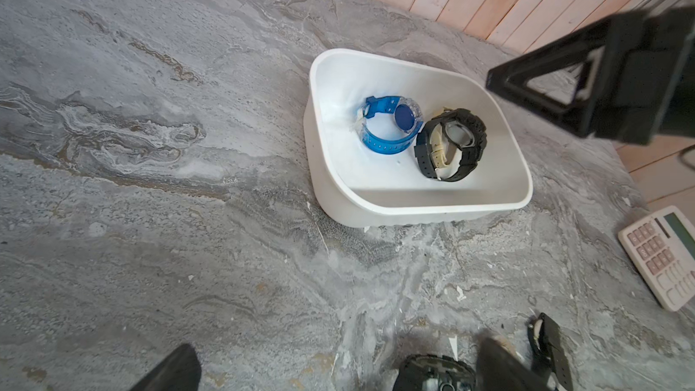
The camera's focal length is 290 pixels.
Vertical direction in the photo, the white storage box at (371, 188) to the translucent blue watch: up.
Direction to move the gripper sideways, away from the white storage box at (371, 188): left.
In image terms, to be aligned with the gripper, the translucent blue watch must travel to the left.
